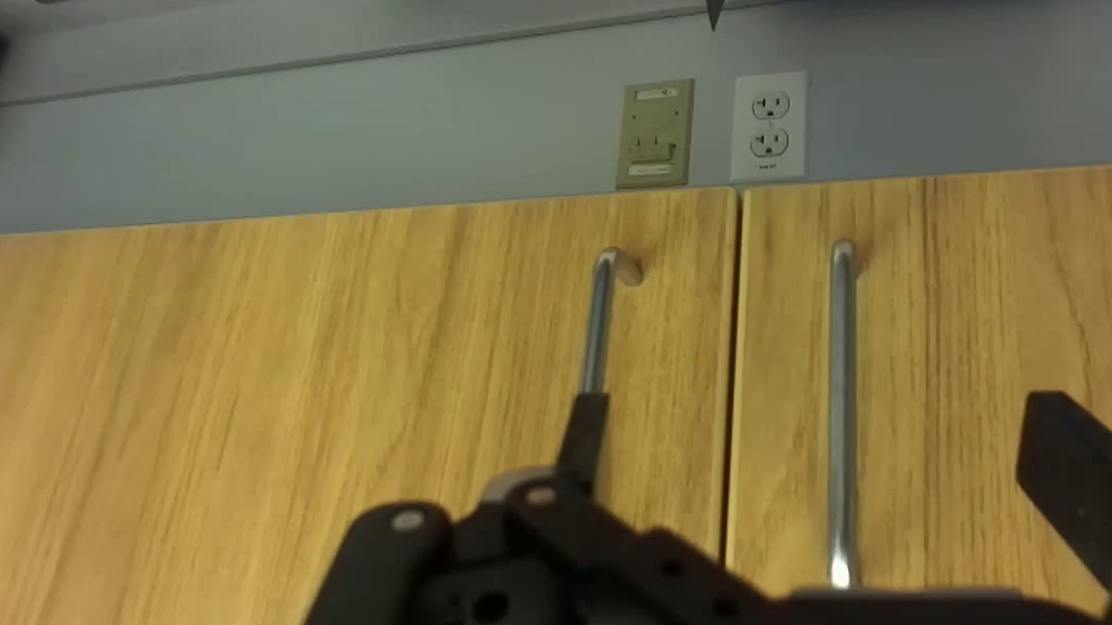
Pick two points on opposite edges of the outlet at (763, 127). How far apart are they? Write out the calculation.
Actual span ≈ 6.6 cm
Edges: (733, 127), (806, 127)
Span in the image = 806 - 733 = 73 px
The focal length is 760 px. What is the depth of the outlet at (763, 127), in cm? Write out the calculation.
Distance = focal length × actual span / span in the image = 760 × 6.6 / 73 = 68.7 cm
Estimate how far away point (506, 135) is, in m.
0.782
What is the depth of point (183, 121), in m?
0.938
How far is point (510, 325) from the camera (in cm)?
29.1
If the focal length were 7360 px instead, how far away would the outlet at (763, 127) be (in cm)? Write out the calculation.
Distance = focal length × actual span / span in the image = 7360 × 6.6 / 73 = 665.4 cm
